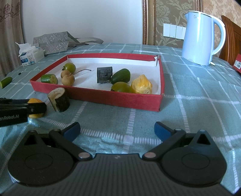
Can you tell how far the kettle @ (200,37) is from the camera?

31.9 cm

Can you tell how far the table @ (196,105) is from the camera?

18.2 cm

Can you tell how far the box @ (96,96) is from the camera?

19.0 cm

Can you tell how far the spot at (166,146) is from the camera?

6.3 cm

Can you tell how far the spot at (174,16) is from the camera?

51.0 cm

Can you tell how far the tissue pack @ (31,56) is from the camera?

45.0 cm

